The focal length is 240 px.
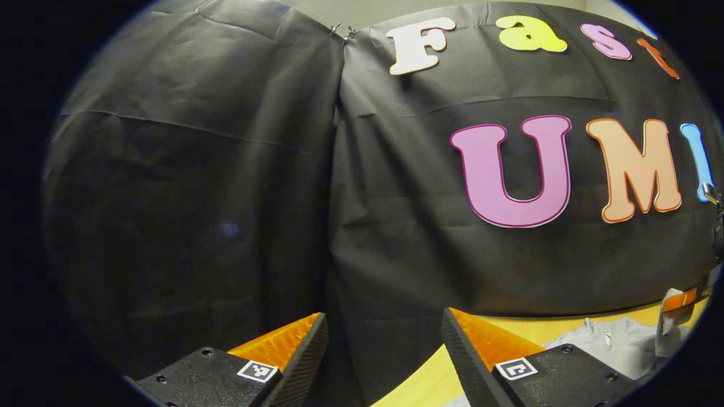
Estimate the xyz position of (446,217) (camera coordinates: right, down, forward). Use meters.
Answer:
(0.224, 0.042, 0.589)

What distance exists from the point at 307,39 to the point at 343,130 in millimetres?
427

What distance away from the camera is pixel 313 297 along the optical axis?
0.590m

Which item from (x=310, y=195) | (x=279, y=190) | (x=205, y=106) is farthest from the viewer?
(x=310, y=195)

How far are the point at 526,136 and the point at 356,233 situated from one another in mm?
566

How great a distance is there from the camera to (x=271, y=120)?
0.496 metres

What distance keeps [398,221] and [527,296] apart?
17.86 inches

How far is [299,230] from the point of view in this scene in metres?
0.573

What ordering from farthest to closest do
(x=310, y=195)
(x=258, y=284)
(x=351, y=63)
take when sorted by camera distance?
(x=351, y=63), (x=310, y=195), (x=258, y=284)

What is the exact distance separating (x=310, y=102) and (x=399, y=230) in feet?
1.655

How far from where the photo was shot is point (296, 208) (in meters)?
0.570

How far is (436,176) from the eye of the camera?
0.601 metres

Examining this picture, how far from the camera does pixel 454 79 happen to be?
0.556 m

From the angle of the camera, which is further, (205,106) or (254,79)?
(254,79)

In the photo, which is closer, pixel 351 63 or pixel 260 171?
pixel 260 171

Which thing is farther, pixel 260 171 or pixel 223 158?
pixel 260 171

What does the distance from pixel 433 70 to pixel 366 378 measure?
1.243 m

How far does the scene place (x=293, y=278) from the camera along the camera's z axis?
1.738ft

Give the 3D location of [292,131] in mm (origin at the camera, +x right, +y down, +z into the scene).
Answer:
(-183, -210, 559)

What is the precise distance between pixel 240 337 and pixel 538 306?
2.457 feet

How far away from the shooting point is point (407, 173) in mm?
642

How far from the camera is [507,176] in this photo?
49.2 cm

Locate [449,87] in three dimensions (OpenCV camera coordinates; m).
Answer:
(0.244, -0.385, 0.567)
